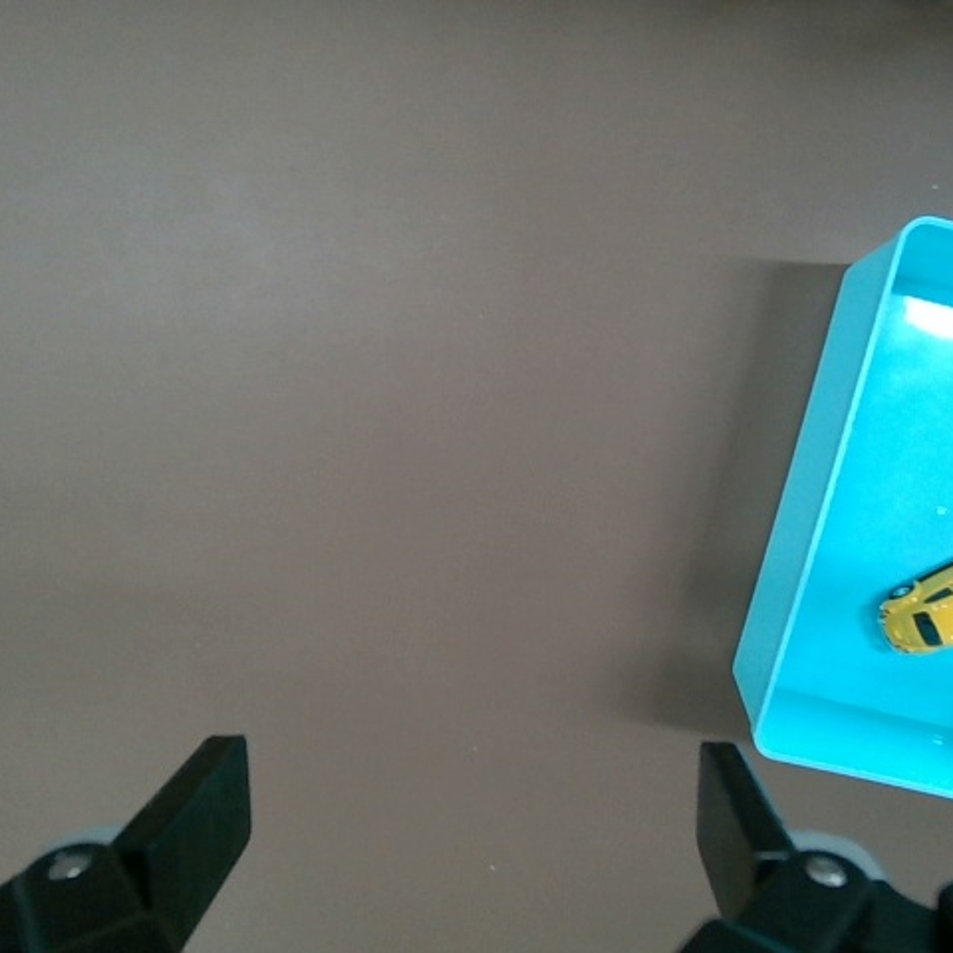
To center the gripper on the bin @ (795,576), go left or right?
right
How far ahead of the fingertips, in the direction they point, is the bin @ (795,576)? Use cm. Number only.
28.9
